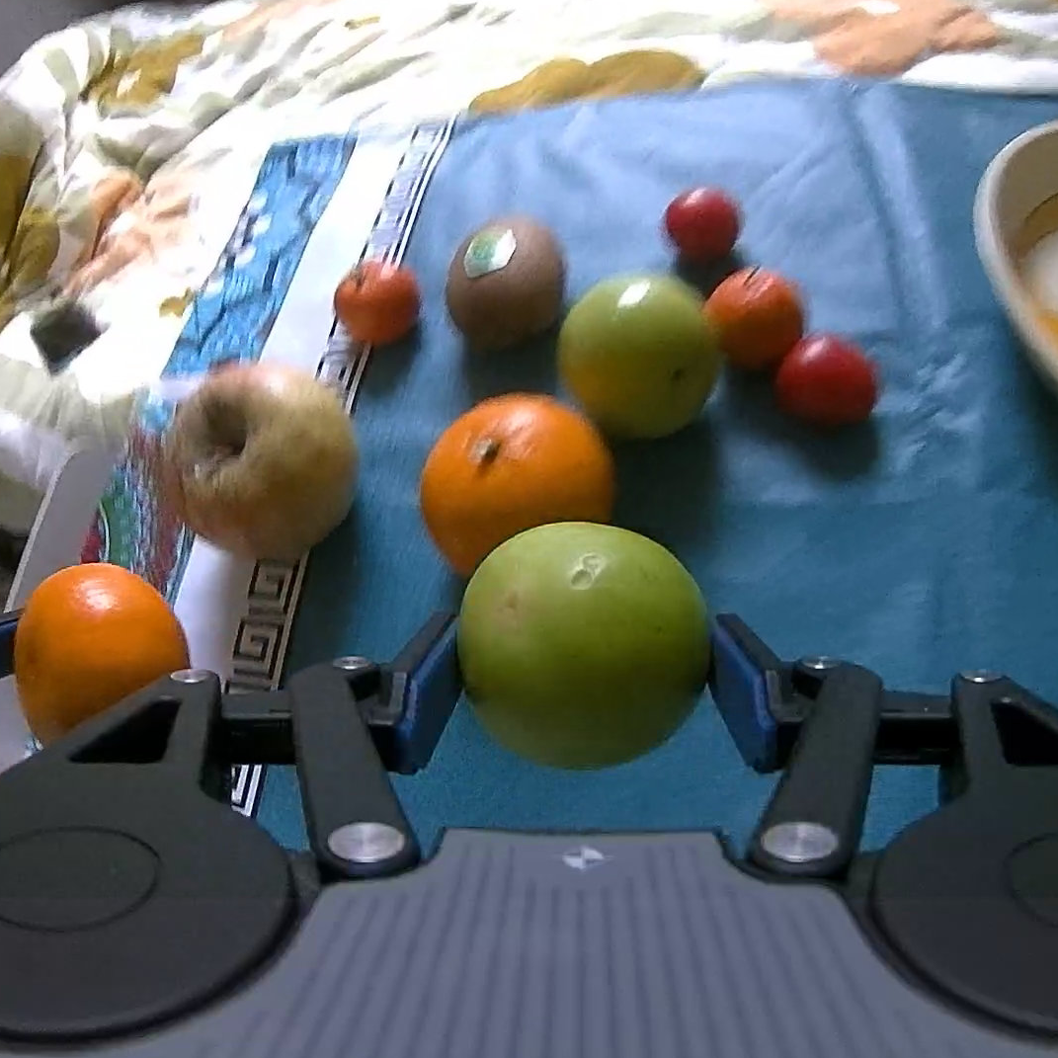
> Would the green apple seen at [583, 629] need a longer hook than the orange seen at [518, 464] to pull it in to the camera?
no
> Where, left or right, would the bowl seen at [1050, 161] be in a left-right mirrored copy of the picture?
left
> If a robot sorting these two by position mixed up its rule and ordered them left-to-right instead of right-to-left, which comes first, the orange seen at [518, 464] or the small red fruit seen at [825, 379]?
the orange
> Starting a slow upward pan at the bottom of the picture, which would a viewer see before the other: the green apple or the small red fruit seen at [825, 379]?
the green apple
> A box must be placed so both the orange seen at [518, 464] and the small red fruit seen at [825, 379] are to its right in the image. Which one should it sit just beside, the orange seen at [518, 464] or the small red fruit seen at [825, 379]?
the orange
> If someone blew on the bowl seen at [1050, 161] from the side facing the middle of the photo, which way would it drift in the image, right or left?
right
